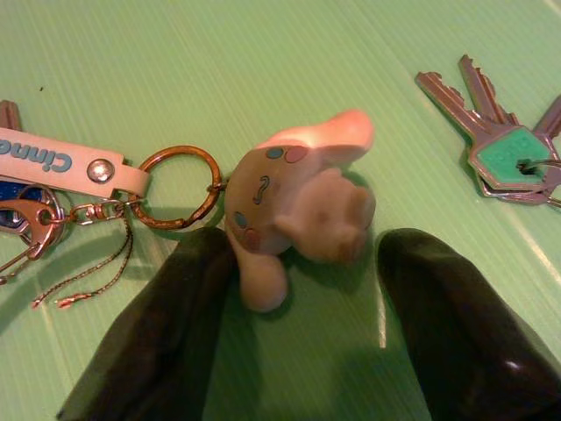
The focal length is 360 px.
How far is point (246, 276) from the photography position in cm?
9.1

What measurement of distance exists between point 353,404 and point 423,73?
0.11m

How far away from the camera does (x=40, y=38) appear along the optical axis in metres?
0.14

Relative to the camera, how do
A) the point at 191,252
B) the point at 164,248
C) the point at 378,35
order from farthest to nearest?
the point at 378,35 → the point at 164,248 → the point at 191,252

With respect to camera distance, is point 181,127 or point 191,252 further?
point 181,127

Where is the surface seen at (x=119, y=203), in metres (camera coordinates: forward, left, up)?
(0.111, 0.051, 0.002)

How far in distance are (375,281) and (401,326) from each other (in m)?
0.01

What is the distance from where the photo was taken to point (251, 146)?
119mm

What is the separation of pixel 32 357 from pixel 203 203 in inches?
2.59

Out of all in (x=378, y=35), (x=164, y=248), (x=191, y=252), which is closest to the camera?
(x=191, y=252)

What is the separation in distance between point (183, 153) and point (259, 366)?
0.226 feet

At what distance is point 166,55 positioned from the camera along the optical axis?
0.444 feet

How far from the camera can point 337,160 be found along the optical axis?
98mm

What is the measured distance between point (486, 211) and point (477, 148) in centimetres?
1.9

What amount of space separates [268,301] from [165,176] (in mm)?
57

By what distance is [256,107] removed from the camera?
0.12m

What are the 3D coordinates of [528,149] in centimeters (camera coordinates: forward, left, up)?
(10.5, -7.3, 1.8)

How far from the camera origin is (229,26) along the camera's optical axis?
0.14 meters

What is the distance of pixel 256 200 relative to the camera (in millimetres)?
88

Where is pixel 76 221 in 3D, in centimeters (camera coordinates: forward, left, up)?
(11.1, 6.5, -0.4)

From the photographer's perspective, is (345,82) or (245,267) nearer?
(245,267)

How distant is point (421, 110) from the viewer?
120 millimetres

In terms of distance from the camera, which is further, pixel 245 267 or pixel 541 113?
pixel 541 113
